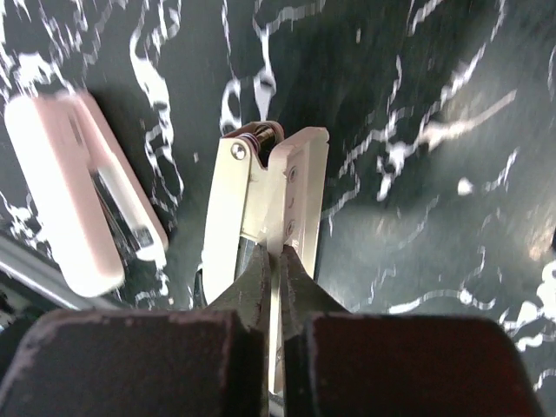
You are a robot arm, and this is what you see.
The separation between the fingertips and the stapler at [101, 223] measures 9.7cm.
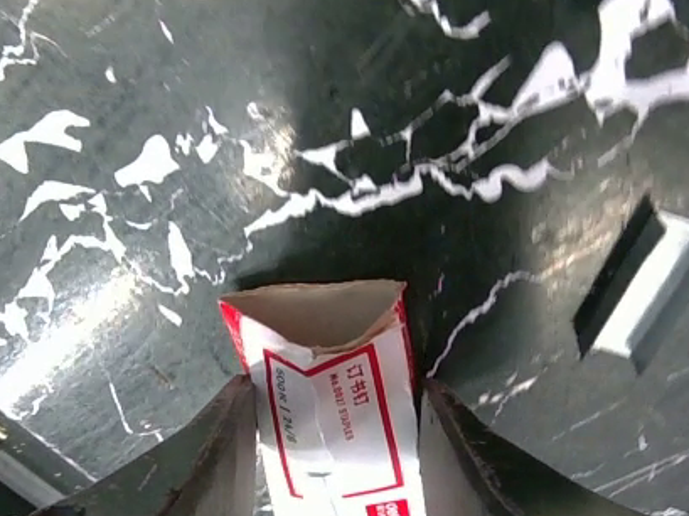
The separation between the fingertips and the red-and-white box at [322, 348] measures 2.1cm.
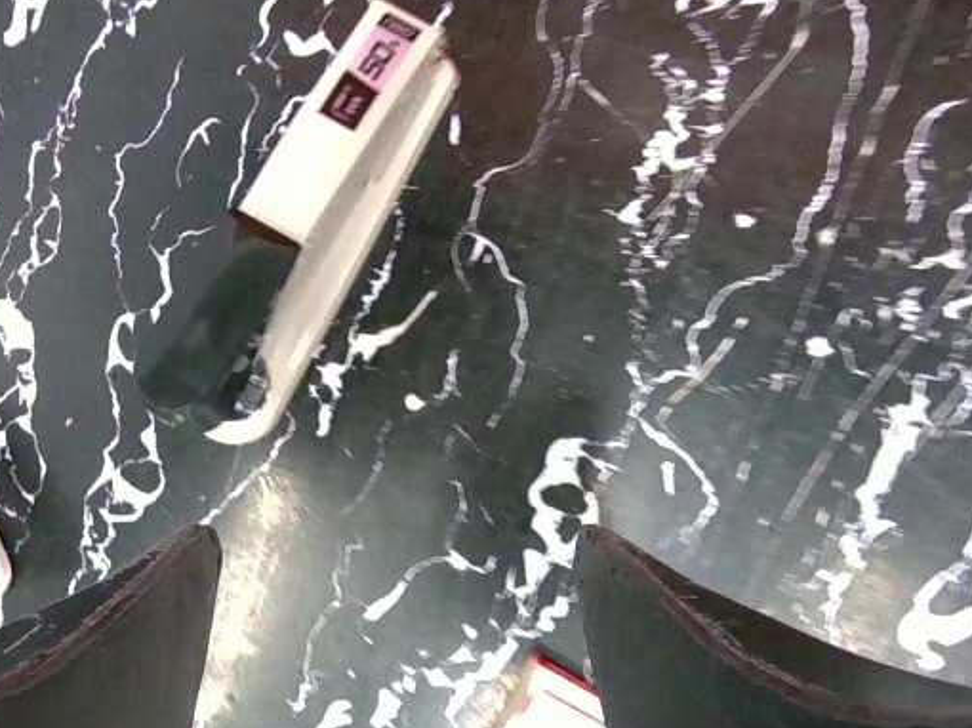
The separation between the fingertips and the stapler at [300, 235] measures 11.0cm.
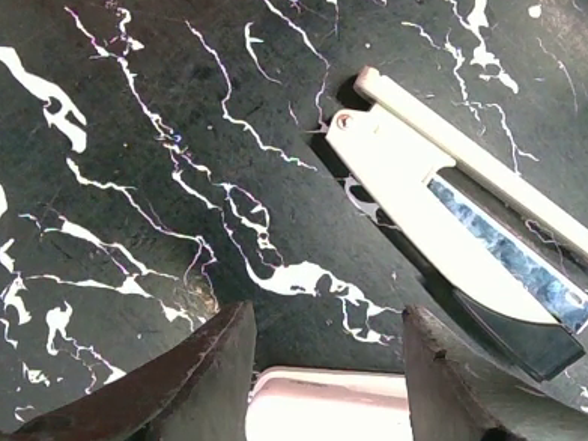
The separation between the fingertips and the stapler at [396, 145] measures 10.3cm.
